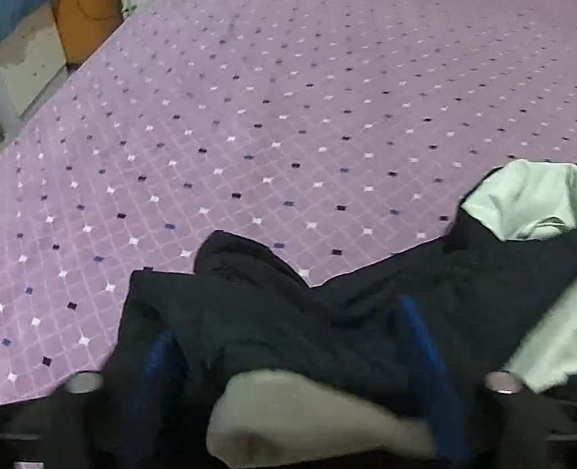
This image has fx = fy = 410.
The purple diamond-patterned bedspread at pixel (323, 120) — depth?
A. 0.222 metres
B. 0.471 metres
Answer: B.
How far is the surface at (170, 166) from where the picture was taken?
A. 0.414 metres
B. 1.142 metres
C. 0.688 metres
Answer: A.
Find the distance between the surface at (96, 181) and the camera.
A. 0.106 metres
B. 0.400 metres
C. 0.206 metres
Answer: B.
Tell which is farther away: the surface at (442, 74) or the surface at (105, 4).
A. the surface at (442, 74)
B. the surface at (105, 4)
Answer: B.
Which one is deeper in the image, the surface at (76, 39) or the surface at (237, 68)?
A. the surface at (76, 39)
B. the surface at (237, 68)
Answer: A.
